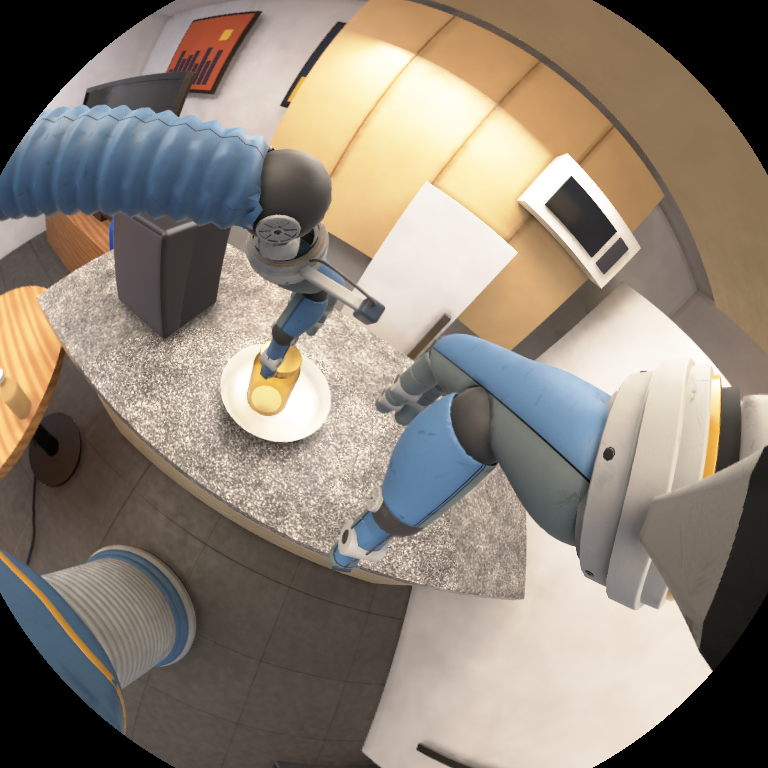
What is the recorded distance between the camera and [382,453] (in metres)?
0.679

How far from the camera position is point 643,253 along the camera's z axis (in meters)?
1.077

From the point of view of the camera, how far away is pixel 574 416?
0.068 meters

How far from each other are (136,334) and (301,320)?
1.765ft

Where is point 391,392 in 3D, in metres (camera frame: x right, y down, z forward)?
(0.008, 0.009, 0.274)

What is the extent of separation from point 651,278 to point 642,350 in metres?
1.102

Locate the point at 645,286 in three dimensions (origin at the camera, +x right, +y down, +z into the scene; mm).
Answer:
(2024, -755, 1212)

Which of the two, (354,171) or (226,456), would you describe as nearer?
(226,456)

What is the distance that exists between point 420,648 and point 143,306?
184.8 cm

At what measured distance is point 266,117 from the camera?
43.01 inches

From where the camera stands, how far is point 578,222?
831 millimetres

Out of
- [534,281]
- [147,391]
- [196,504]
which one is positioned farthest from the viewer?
[534,281]

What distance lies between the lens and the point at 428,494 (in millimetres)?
120

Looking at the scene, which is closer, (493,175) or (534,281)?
(493,175)

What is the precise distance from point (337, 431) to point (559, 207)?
1.317 metres

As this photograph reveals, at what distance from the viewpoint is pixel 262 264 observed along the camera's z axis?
21.8cm

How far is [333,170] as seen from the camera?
1.087m

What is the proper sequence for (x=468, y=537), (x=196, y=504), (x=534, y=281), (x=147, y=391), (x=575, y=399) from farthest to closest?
1. (x=534, y=281)
2. (x=196, y=504)
3. (x=468, y=537)
4. (x=147, y=391)
5. (x=575, y=399)

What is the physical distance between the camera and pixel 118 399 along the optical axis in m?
0.361

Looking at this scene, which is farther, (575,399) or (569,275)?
(569,275)

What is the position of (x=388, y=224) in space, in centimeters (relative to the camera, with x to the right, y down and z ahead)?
(2.5, -87.2, 126.0)

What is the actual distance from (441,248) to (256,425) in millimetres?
1012

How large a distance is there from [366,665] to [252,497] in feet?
4.679
